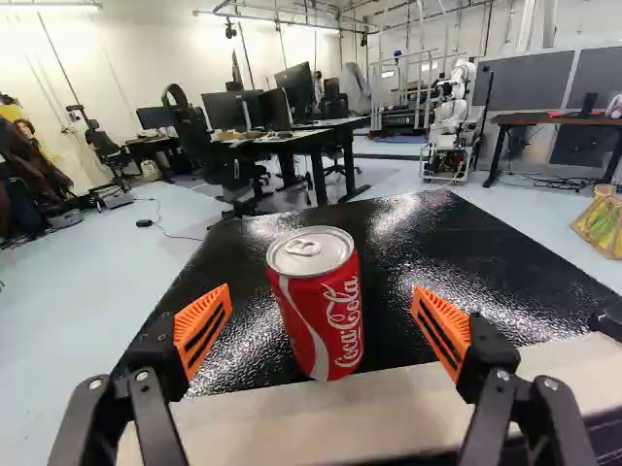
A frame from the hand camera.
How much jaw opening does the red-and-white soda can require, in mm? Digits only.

51

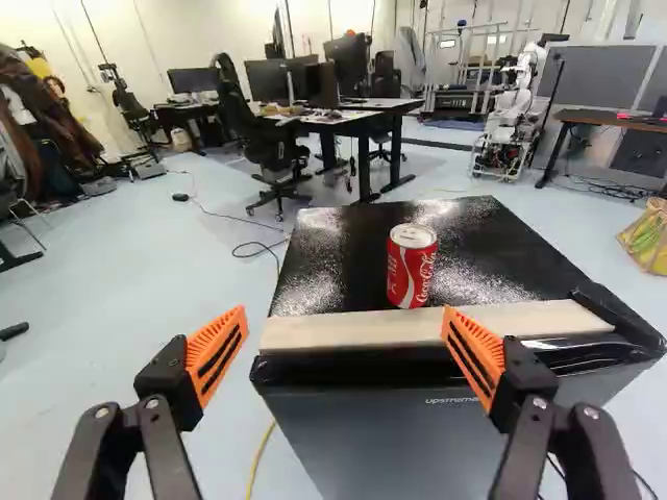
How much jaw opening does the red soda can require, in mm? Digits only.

56

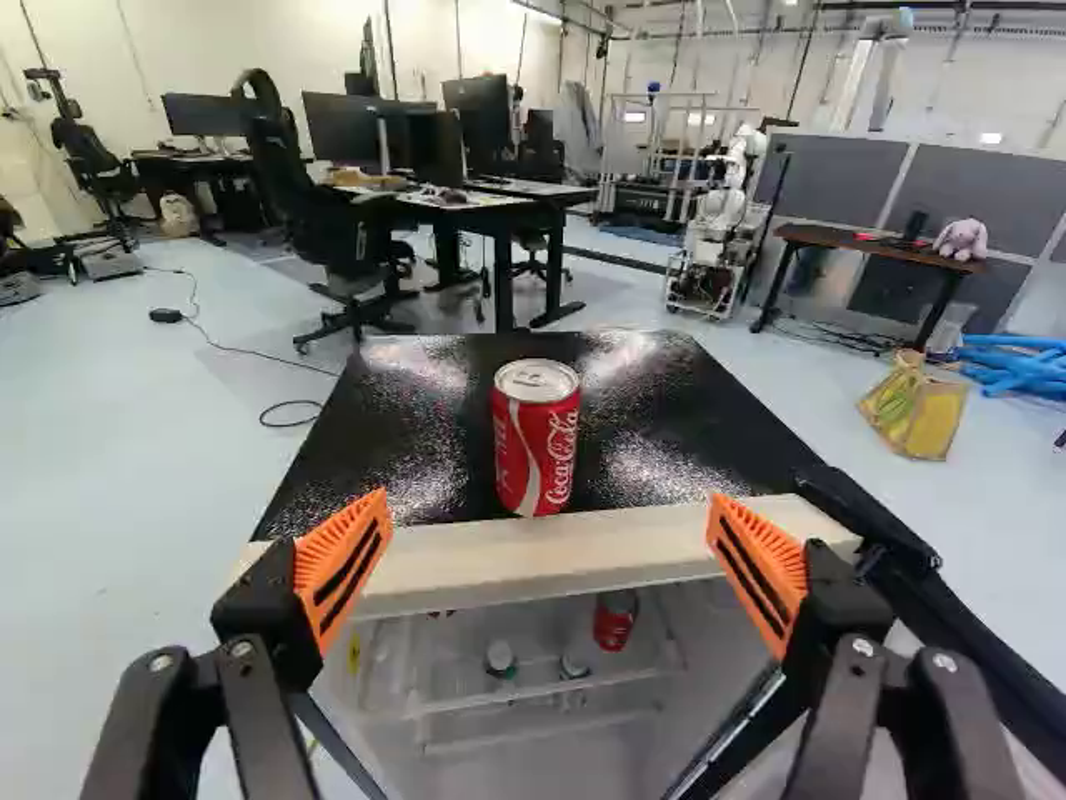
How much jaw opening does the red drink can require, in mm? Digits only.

56

